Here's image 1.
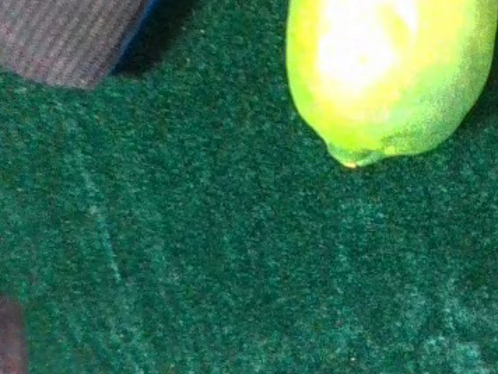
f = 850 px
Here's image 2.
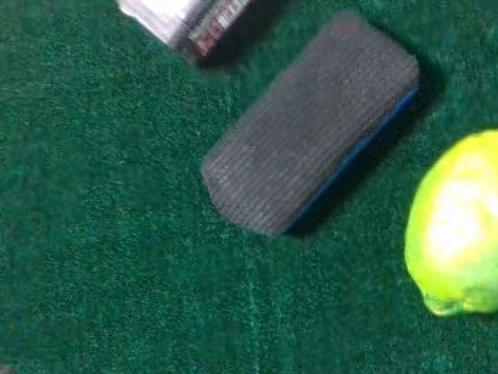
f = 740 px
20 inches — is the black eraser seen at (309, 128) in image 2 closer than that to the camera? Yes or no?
yes

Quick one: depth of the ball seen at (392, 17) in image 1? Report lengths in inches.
The ball seen at (392, 17) in image 1 sits about 9.0 inches away.

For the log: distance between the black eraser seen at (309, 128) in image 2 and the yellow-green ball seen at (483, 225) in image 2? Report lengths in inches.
About 3.8 inches.

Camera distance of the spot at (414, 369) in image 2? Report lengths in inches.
Its depth is about 14.5 inches.

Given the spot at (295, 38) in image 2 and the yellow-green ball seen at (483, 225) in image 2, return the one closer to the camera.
The yellow-green ball seen at (483, 225) in image 2, by the look of it.

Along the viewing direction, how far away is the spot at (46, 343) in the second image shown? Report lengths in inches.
Roughly 16.4 inches.

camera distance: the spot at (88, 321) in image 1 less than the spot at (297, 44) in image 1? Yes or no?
no

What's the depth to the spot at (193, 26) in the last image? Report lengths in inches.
Maybe 14.7 inches.

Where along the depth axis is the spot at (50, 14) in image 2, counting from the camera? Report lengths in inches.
Close to 16.9 inches.

